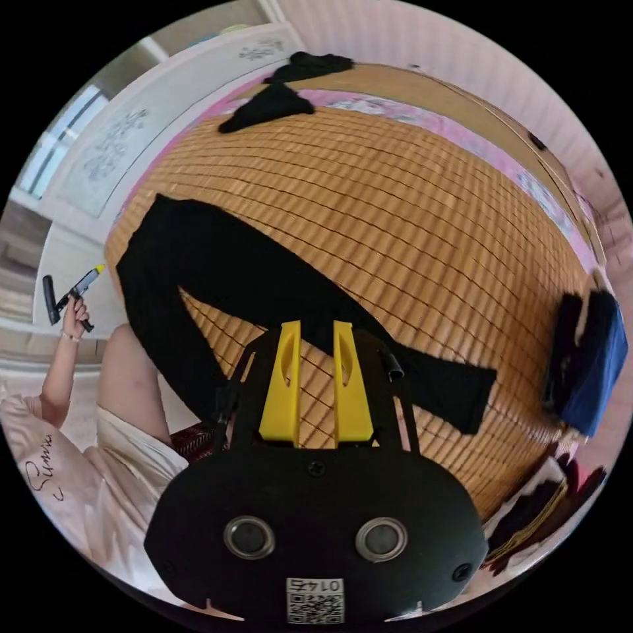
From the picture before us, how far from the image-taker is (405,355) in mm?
208

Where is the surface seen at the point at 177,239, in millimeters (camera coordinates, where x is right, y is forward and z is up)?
(-311, 320, 187)

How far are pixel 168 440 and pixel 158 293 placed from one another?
0.335 m

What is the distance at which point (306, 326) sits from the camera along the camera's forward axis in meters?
0.245

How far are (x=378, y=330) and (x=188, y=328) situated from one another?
0.308 meters

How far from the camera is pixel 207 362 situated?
26.3 cm

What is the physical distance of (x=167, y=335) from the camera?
0.289 meters

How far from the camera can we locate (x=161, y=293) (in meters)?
0.306

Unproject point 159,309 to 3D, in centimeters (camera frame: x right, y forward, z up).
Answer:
(-32.7, 30.2, 2.8)

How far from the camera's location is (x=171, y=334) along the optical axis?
287 millimetres

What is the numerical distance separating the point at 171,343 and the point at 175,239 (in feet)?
0.771

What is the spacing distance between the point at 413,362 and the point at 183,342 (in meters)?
0.364

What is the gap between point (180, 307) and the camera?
28.9cm

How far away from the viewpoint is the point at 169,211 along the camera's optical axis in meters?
0.347

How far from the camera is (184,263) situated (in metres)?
0.301

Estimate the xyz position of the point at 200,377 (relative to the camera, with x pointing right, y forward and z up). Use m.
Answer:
(-0.191, 0.262, -0.090)

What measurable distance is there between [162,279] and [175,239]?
9.5 cm
